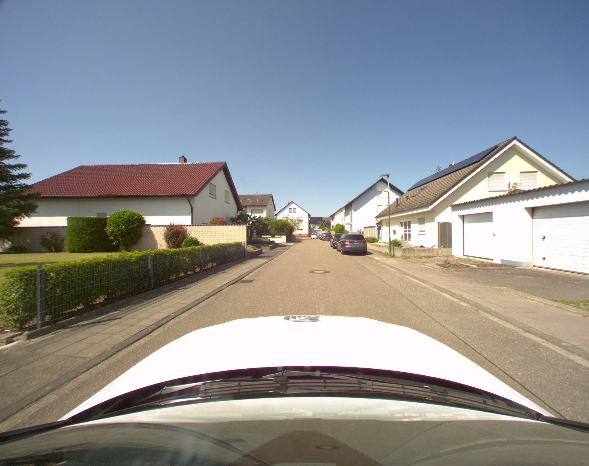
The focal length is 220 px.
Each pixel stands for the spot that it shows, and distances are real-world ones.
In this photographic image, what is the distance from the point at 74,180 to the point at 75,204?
138 inches

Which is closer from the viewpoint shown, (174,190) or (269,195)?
(174,190)

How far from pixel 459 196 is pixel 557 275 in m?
9.56

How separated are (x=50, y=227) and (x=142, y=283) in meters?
14.4

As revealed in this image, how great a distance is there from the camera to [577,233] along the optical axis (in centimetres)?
702

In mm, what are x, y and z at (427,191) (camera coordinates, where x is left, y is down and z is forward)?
(-11143, -3465, 19132)

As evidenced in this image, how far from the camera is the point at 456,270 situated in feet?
27.4

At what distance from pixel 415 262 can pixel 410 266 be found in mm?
1333

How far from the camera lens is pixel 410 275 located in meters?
7.87

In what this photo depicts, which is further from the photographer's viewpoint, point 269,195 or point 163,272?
point 269,195

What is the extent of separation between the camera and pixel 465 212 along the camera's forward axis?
11702 mm

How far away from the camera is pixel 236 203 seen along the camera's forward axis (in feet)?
86.4

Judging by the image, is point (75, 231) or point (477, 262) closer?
point (477, 262)

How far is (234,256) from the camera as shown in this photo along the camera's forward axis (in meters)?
12.3

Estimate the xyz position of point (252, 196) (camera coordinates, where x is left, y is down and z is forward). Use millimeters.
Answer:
(10604, -7904, 50726)

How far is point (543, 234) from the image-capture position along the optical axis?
804cm

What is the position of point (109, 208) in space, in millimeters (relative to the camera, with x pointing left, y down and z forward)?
(14607, -1797, 17021)

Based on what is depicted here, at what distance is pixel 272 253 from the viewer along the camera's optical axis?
17.2 meters

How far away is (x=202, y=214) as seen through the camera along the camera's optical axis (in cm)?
1791

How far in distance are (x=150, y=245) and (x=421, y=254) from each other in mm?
16328

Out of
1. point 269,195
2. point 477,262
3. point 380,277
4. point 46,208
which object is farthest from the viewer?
point 269,195

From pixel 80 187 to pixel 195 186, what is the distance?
9692mm

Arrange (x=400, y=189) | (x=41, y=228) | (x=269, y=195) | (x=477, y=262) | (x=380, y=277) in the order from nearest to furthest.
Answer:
(x=380, y=277) < (x=477, y=262) < (x=41, y=228) < (x=400, y=189) < (x=269, y=195)
